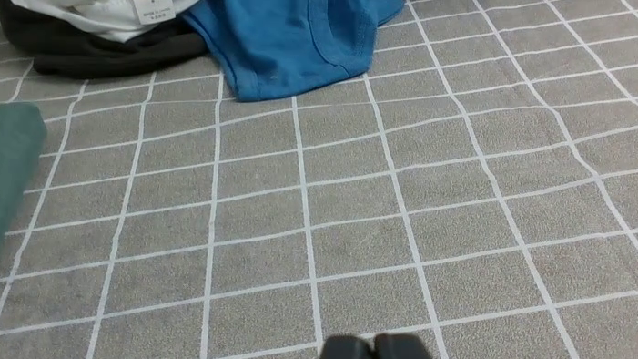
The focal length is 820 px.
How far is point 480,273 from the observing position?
1.224 feet

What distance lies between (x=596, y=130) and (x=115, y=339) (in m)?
0.280

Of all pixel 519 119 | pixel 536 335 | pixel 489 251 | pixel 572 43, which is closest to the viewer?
pixel 536 335

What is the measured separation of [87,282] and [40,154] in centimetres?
14.6

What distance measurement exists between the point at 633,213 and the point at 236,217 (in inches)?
7.87

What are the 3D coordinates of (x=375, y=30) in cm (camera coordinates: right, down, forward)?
(4.0, -10.6, 58.8)

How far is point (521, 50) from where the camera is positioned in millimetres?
553

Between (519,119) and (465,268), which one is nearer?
(465,268)

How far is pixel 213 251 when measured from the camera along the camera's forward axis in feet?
1.363

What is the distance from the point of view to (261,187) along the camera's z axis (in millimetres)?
458

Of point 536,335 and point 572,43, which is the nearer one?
point 536,335

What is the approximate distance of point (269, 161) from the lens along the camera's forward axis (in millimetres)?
479

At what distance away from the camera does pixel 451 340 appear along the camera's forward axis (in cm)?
34.1

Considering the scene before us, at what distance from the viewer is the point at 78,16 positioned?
1.978 ft

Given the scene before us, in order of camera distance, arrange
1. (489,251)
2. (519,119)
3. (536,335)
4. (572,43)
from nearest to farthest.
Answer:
1. (536,335)
2. (489,251)
3. (519,119)
4. (572,43)

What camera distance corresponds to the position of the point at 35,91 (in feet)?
1.979

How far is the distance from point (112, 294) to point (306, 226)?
100mm

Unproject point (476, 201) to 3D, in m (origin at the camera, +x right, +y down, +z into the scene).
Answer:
(0.081, 0.011, 0.420)

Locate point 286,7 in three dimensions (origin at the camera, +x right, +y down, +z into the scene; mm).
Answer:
(-24, -124, 596)

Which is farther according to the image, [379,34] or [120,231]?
[379,34]

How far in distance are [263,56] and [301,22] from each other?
0.045m

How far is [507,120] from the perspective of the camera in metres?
0.483

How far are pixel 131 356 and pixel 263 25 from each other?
0.966 ft
